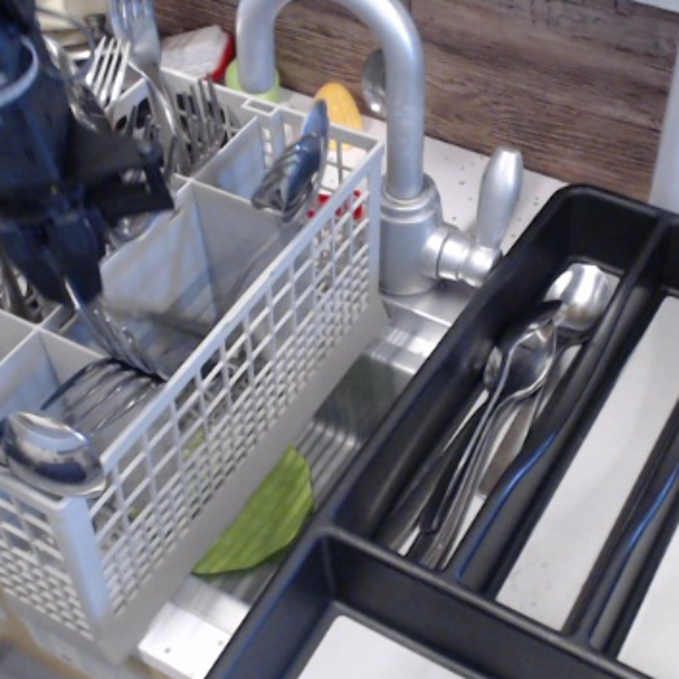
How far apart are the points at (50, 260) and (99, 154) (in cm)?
6.1
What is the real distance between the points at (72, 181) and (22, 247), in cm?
3.8
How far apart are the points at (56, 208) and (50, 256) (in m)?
0.035
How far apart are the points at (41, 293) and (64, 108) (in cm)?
7.6
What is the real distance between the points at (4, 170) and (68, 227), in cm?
3.3
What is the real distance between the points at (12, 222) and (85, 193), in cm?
2.9
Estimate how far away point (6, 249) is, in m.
0.450
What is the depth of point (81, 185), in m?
0.443
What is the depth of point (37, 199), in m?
0.451
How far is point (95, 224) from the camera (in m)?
0.454
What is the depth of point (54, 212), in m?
0.446
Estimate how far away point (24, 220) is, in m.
0.448
